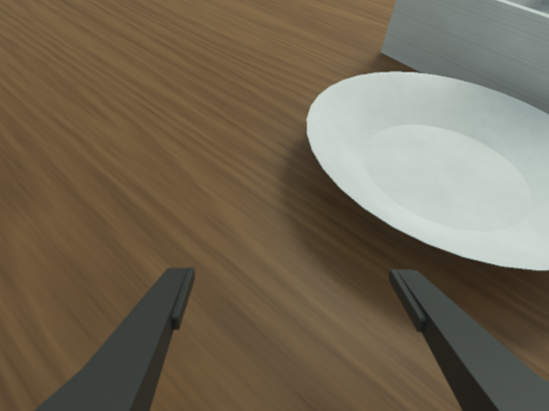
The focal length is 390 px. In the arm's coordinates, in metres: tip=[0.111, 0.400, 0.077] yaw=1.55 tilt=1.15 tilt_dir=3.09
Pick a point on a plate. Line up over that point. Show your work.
Plate: at (458, 167)
Where the gripper would land if lowered straight down: (280, 321)
Gap right in the image ≈ 0.102 m
Gap up in the image ≈ 0.097 m
Image right, in the arm's axes = (cos(yaw), sin(yaw)) = (cos(1.55), sin(1.55)) = (0.021, 1.000)
Image up, in the arm's axes = (-sin(yaw), cos(yaw)) = (-1.000, 0.021)
Move = gap right × image right + gap up × image up = 0.102 × (0.021, 1.000) + 0.097 × (-1.000, 0.021) = (-0.095, 0.104) m
Goal = tip + move = (0.111, 0.400) + (-0.095, 0.104) = (0.016, 0.504) m
Distance to move = √((-0.095)² + 0.104²) = 0.141 m
Lined up before the move (within 0.02 m)? 0.141 ≥ 0.02, so no
